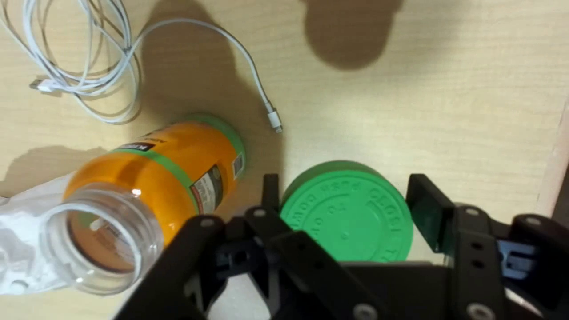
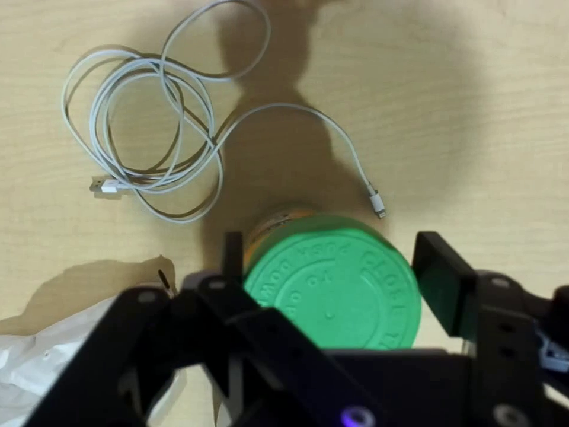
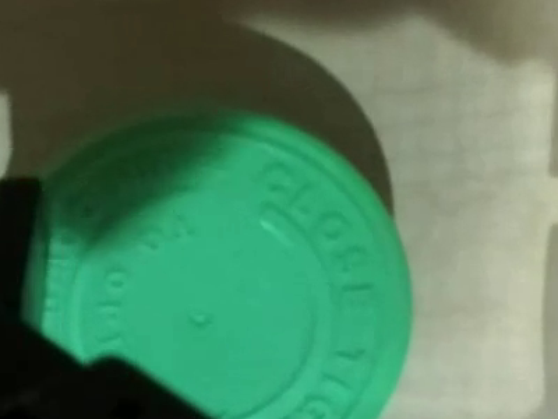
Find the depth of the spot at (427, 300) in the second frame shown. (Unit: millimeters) 158 millimetres
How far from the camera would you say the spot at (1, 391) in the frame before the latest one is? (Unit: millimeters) 360 millimetres
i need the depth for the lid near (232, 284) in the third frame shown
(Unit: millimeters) 169 millimetres
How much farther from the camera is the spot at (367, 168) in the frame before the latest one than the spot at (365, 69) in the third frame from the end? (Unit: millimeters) 95 millimetres
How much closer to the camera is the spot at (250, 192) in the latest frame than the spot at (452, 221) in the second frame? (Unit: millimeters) 239 millimetres
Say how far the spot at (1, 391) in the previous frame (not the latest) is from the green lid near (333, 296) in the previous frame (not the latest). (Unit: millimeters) 354 millimetres
